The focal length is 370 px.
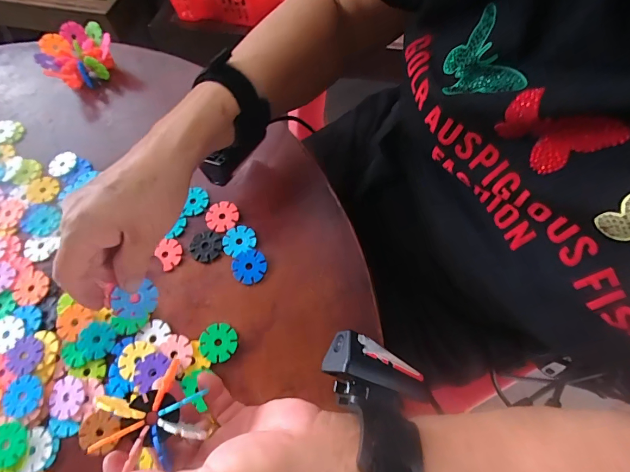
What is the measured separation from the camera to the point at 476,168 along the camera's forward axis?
23.9 cm

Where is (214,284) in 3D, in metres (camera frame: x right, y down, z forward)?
(-0.093, 0.045, 0.342)

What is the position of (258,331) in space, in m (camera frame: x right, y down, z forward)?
(-0.049, 0.083, 0.321)

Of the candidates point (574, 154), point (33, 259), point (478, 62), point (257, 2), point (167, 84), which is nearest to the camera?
point (574, 154)

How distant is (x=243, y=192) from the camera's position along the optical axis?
1.248 ft

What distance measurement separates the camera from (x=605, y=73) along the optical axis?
169 mm

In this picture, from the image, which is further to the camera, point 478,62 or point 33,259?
point 33,259

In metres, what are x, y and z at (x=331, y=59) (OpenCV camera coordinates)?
(0.014, -0.151, 0.316)

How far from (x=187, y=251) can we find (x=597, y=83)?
326 millimetres

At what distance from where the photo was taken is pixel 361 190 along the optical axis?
38.3 cm

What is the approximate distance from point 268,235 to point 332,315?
0.099 metres

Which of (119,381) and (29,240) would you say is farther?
(29,240)

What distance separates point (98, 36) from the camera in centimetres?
43.1

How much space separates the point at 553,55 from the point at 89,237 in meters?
0.281

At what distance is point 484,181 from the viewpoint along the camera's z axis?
0.235 metres

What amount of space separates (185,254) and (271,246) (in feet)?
0.274

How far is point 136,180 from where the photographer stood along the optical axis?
9.32 inches

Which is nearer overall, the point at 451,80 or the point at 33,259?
the point at 451,80

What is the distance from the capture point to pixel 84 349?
0.318 metres

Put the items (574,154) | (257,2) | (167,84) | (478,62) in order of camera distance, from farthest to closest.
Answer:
1. (257,2)
2. (167,84)
3. (478,62)
4. (574,154)

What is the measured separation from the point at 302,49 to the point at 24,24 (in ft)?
3.184

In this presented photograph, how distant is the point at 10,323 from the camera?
0.331 m

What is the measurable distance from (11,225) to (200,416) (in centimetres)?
28.6
